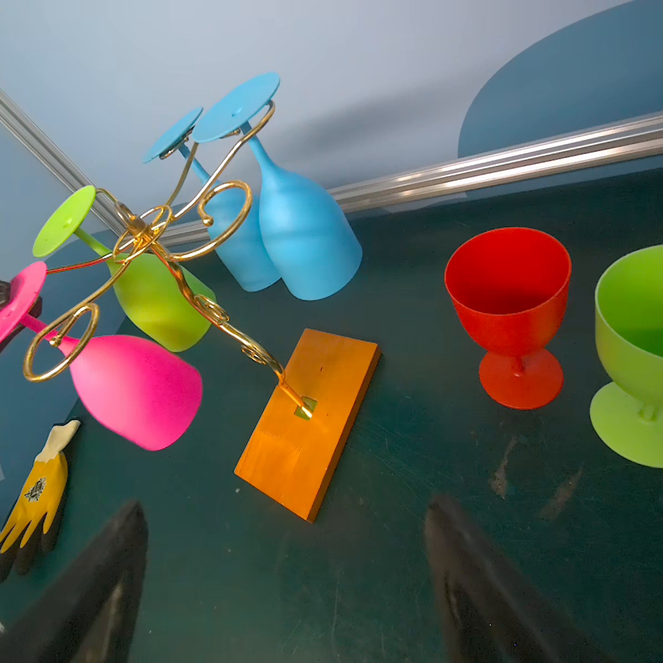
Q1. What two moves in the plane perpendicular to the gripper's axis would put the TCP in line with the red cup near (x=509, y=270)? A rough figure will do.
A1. Right 20 centimetres / down 3 centimetres.

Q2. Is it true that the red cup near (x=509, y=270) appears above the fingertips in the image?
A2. Yes.

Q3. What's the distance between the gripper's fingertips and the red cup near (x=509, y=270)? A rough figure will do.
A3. 32 centimetres.

